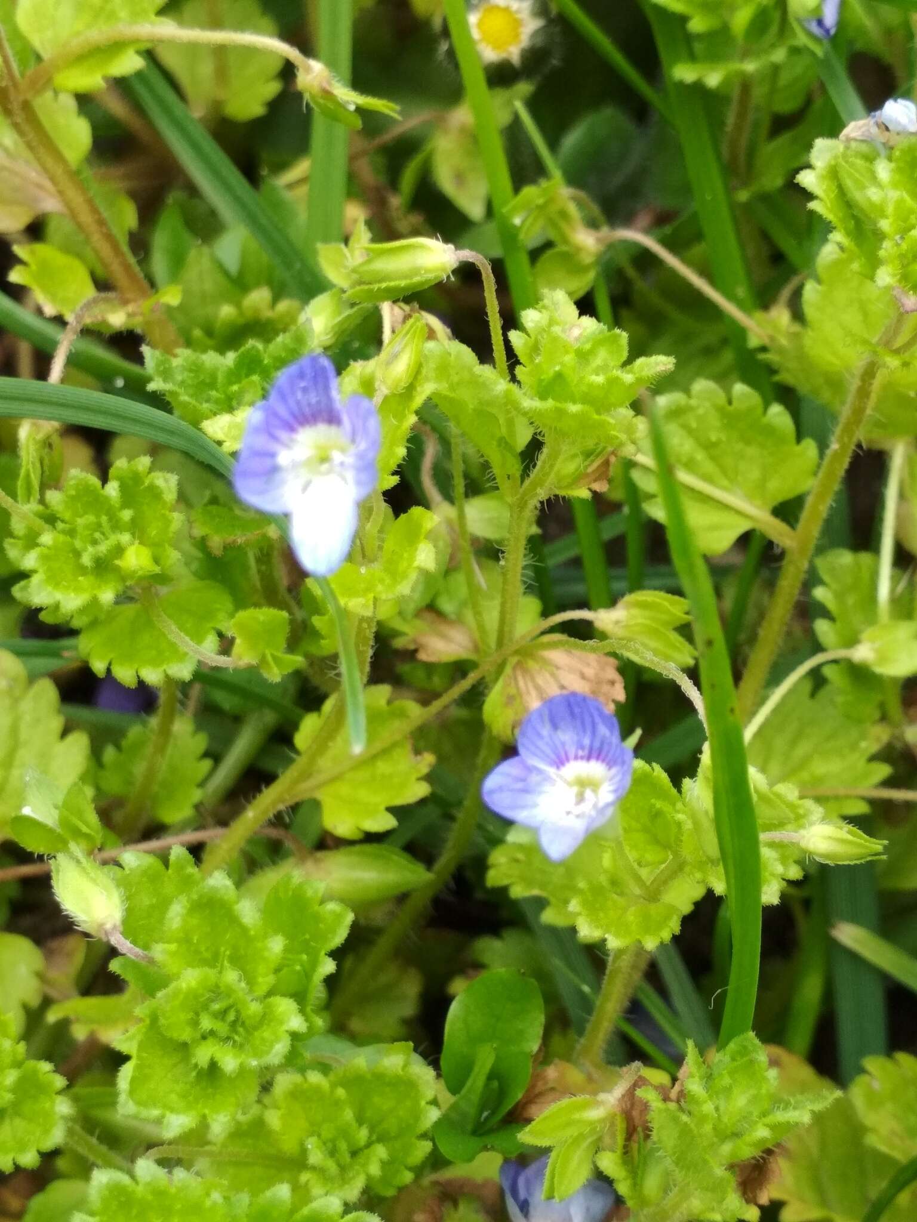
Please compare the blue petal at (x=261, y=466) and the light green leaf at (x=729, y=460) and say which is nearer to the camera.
The blue petal.

